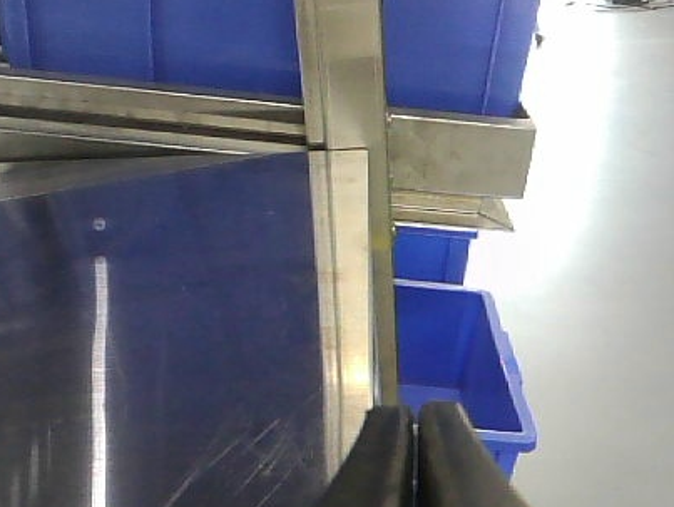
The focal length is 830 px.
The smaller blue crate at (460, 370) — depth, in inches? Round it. approx. 52 inches
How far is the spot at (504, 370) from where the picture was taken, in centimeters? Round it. approx. 110 centimeters
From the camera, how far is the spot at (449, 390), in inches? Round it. approx. 52 inches
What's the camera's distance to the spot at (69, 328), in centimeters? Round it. approx. 44 centimeters
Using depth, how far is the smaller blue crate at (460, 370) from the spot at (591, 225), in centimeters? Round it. approx. 110 centimeters
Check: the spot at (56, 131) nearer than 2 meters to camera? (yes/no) yes
